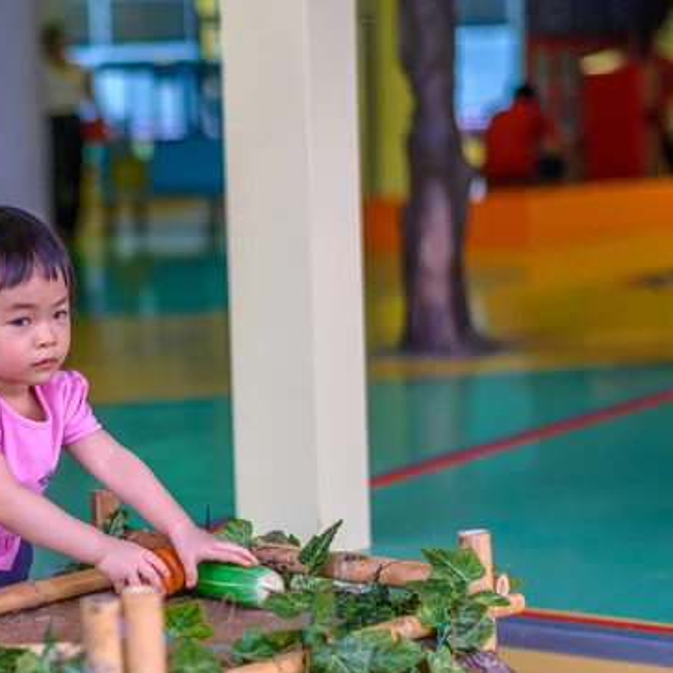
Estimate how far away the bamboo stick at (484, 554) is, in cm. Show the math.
Edges: (474, 528), (483, 650)
Physical size: about 17.8 cm
Size in the image = sqrt((483 - 474)^2 + (650 - 528)^2) = 122 px
Focal length: about 1760 px
Distance from the camera = focal length * physical size / size in the image = 1760 * 17.8 / 122 = 256.8 cm
